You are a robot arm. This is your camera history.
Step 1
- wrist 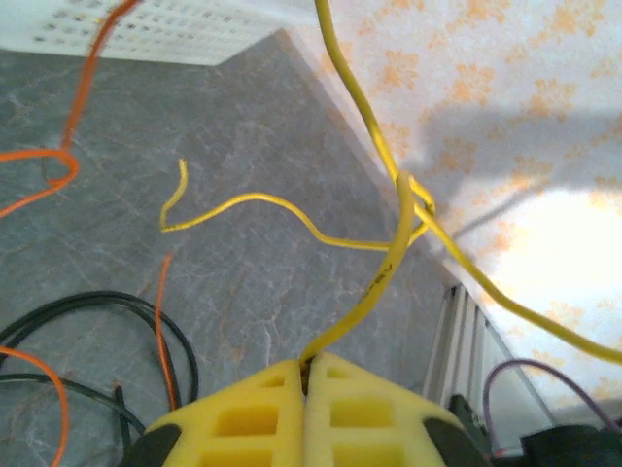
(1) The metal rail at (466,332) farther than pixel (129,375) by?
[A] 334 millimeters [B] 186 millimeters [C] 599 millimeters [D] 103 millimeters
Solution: A
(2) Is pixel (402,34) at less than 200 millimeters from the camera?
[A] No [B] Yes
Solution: A
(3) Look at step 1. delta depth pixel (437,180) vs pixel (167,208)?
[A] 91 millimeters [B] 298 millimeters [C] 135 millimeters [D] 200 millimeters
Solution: B
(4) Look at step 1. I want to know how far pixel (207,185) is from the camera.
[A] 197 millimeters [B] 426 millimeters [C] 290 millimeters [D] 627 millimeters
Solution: C
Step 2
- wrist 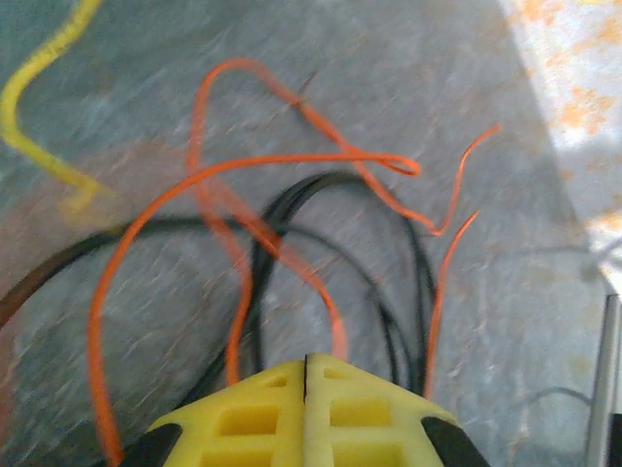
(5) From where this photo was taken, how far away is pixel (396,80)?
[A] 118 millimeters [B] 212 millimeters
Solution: B
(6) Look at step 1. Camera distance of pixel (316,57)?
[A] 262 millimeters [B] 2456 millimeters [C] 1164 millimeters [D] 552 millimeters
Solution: D
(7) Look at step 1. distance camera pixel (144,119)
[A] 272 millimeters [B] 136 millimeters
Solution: A
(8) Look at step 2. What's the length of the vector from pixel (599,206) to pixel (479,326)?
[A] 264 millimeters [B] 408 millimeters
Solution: B
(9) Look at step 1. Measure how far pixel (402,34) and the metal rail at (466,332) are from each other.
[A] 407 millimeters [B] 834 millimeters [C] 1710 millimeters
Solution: A
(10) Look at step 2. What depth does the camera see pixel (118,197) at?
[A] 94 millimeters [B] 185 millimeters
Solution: A
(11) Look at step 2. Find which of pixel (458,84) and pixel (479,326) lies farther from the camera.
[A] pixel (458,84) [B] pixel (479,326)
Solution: A
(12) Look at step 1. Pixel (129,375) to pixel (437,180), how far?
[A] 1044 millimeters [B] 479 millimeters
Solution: B
